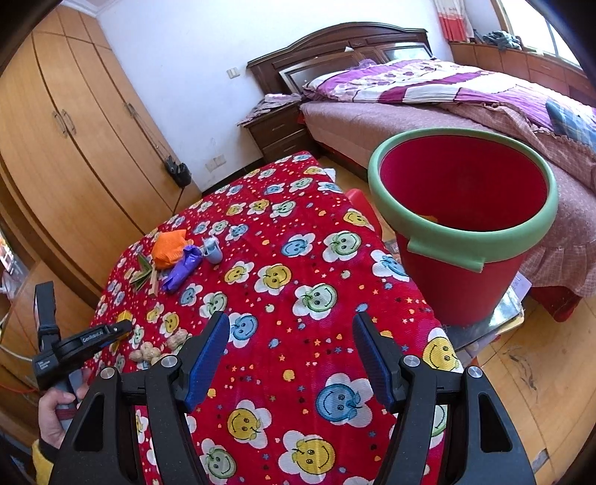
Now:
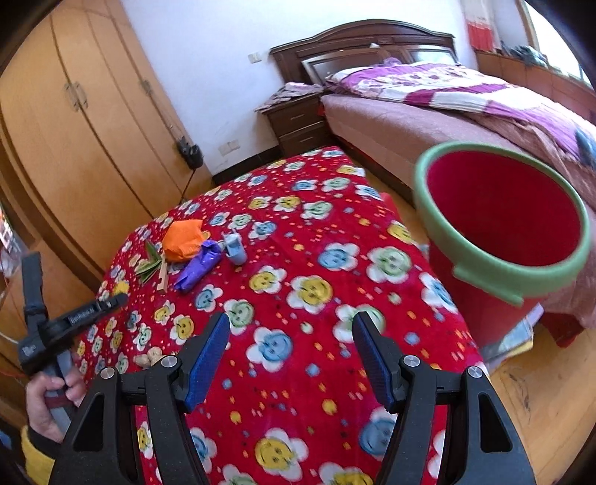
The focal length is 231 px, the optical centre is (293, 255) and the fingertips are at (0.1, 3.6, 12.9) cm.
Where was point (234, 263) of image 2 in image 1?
[212, 262]
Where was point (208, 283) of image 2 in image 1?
[191, 283]
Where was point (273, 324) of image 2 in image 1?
[243, 308]
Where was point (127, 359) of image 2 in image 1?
[124, 358]
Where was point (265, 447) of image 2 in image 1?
[236, 417]
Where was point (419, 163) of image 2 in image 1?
[374, 154]
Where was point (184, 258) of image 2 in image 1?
[170, 264]
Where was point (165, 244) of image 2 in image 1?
[154, 253]
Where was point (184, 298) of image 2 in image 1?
[171, 298]
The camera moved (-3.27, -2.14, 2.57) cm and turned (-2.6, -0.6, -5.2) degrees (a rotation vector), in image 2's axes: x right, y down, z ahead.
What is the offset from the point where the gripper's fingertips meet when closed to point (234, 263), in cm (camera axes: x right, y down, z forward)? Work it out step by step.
Same point in image 1: (212, 262)
Lens distortion: too large to triangulate
Depth ≈ 24.8 cm
Right of the camera = (x − centre x) × depth ÷ focal length = (234 − 293) × 24.8 ÷ 231 = -6.3 cm
Down from the camera = (y − centre y) × depth ÷ focal length = (263 − 255) × 24.8 ÷ 231 = 0.9 cm
Offset = (right, down, depth) − fingertips = (-6.3, 0.9, 24.8) − (0.1, 3.6, 12.9) = (-6.4, -2.7, 11.9) cm
Between the fingers? no
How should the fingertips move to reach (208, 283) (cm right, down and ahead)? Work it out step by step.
Same point in image 1: (191, 283)
Lens distortion: small
Corrected for the turn = (191, 283) rotated by (2.6, 0.6, 5.2) degrees = (193, 263)
Parallax in y = 263 − 283 = -20 px
Pixels from centre = 263 − 255 = 8 px
Depth = (focal length × move down − pixels from centre × move ahead) ÷ parallax = (231 × (-2.14) − 8 × 2.57) ÷ (-20) = (-494.34 − 20.56) ÷ (-20) = -514.9 ÷ (-20) = 25.7 cm
Right of the camera ≈ -10.1 cm
Down from the camera ≈ 3.4 cm
Offset = (right, down, depth) − fingertips = (-10.1, 3.4, 25.7) − (0.1, 3.6, 12.9) = (-10.2, -0.2, 12.8) cm
Between the fingers? no
